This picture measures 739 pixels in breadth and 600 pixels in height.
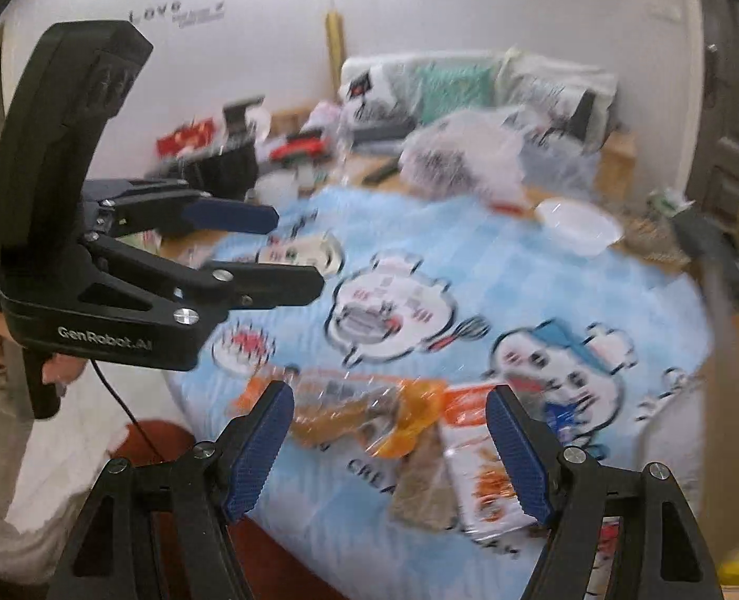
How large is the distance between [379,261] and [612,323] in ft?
1.00

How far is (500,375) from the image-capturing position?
26.9cm

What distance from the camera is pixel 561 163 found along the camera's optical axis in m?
1.07

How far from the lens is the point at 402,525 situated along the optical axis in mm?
180

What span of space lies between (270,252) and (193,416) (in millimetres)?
264

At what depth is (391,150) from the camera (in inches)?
54.70

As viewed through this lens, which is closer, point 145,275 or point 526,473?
point 526,473

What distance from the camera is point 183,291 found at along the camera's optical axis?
0.368 feet

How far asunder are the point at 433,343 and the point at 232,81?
6.683 feet

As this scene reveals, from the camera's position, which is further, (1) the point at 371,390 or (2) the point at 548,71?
(2) the point at 548,71

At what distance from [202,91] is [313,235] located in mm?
1720

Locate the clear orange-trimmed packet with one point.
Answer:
(345,408)

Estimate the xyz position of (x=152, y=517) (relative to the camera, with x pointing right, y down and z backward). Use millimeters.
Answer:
(-58, 56, -56)

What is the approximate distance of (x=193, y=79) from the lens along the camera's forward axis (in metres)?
1.32

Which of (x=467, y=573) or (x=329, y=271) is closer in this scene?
(x=467, y=573)

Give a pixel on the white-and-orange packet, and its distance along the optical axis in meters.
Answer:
[482, 466], 0.194 meters

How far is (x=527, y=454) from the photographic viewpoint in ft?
0.24

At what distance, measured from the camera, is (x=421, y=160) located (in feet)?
1.73

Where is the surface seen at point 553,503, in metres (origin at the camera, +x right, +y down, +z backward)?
(0.042, 0.047, -0.055)
